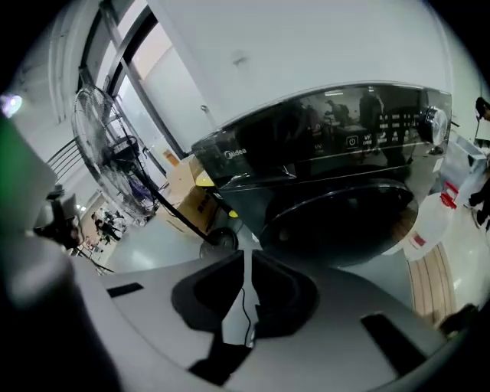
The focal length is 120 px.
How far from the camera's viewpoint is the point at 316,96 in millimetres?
102

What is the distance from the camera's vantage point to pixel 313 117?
121mm

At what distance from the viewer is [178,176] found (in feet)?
3.939

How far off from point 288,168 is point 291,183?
34mm

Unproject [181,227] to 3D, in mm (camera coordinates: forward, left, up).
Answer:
(1165, 719, -365)

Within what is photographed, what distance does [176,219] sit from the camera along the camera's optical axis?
40.48 inches

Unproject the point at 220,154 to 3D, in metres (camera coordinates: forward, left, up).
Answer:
(0.213, 0.051, 0.078)

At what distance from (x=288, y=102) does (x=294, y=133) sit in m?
0.042

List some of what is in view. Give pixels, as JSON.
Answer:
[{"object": "control panel", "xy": [383, 126]}]

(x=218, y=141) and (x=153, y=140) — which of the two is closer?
(x=218, y=141)

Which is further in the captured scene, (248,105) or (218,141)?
(248,105)

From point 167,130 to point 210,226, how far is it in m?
1.420

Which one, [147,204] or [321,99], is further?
[147,204]

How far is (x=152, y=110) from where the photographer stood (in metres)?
1.066

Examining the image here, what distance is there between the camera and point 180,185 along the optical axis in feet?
3.887

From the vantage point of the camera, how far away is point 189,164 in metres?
1.096

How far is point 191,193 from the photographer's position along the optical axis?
1.064m

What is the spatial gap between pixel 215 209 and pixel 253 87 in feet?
4.007
